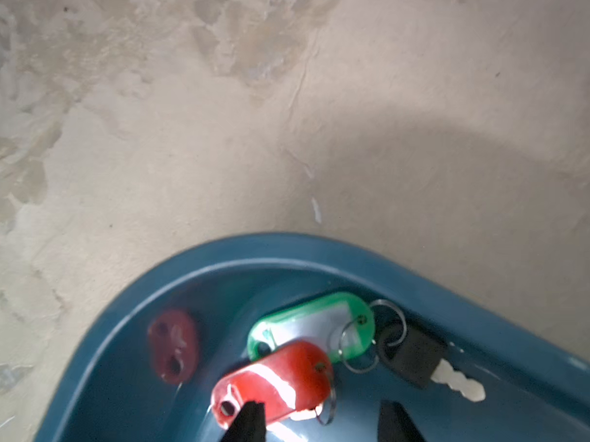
Would sliding the black-headed key @ x=416, y=354 a little rightward in the image bring it nearer to the green-tagged key @ x=309, y=325?
Answer:
no
Drawing a vertical divider line midway between the black-headed key @ x=416, y=354 and the green-tagged key @ x=309, y=325, which side of it is the black-headed key @ x=416, y=354 on, left or right?
Answer:
right
